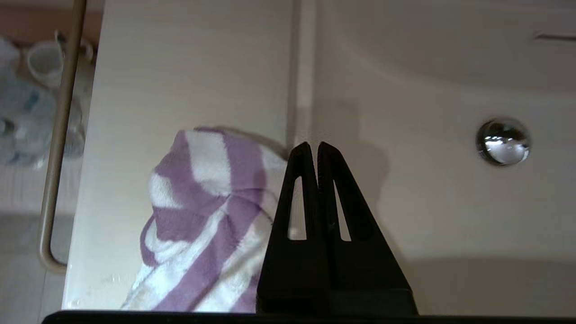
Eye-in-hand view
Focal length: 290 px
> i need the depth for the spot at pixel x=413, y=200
roughly 360 millimetres
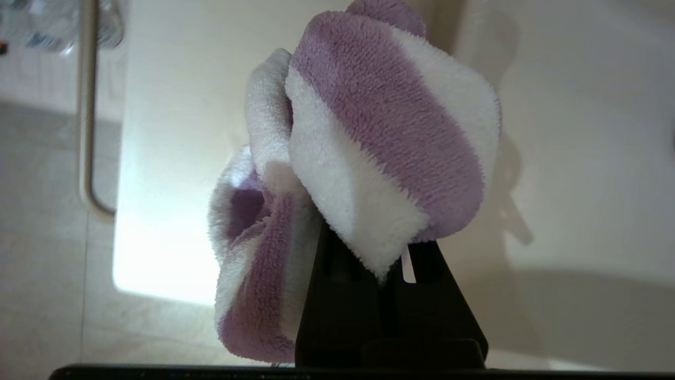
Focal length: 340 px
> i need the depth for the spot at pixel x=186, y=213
roughly 274 millimetres
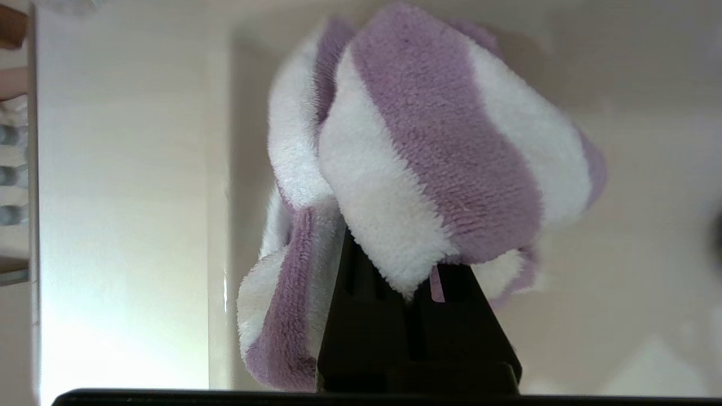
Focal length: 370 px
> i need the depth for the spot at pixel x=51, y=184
roughly 328 millimetres
